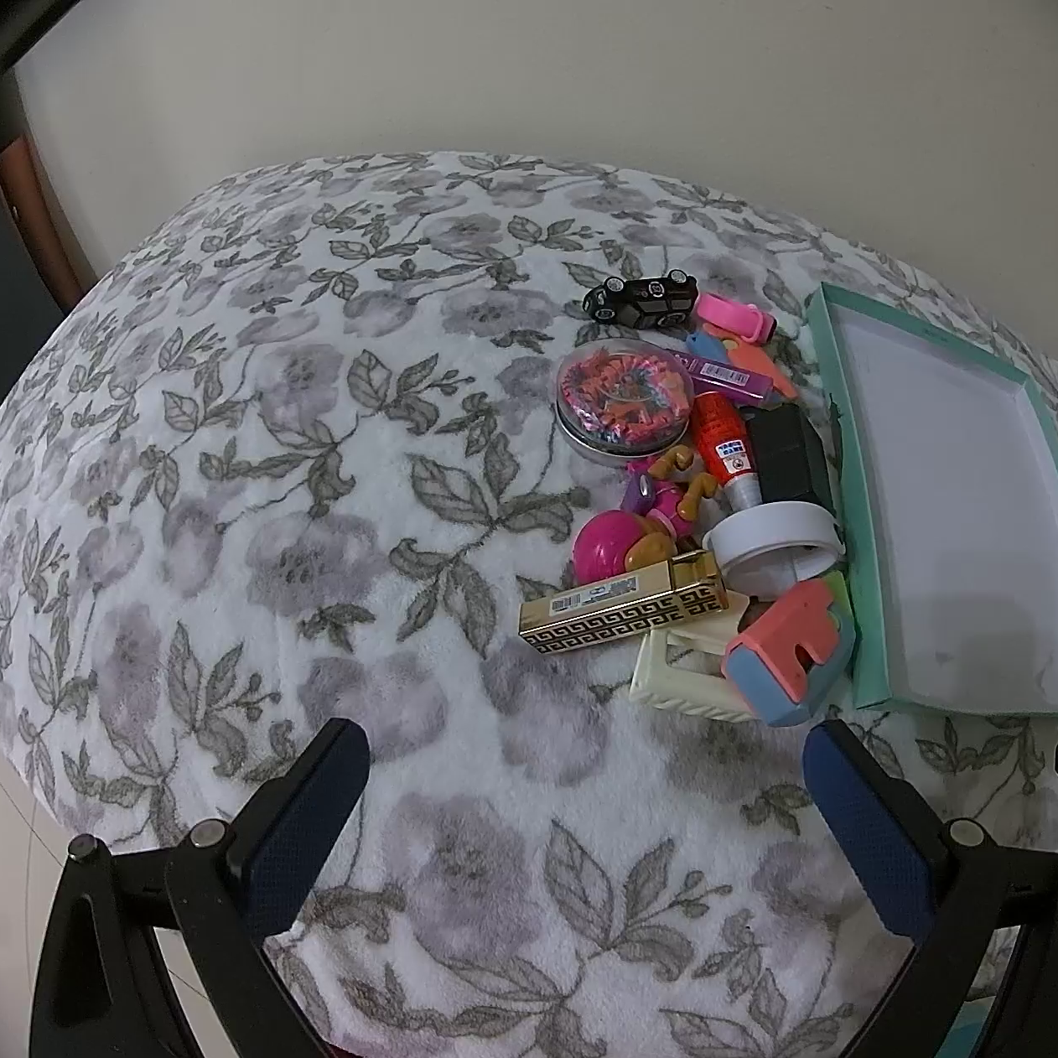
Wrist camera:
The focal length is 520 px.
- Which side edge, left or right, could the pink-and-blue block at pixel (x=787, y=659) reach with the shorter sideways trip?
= right
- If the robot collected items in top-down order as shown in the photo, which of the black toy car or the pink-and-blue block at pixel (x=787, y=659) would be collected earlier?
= the black toy car
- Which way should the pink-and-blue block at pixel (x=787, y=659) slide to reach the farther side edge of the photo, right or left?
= left
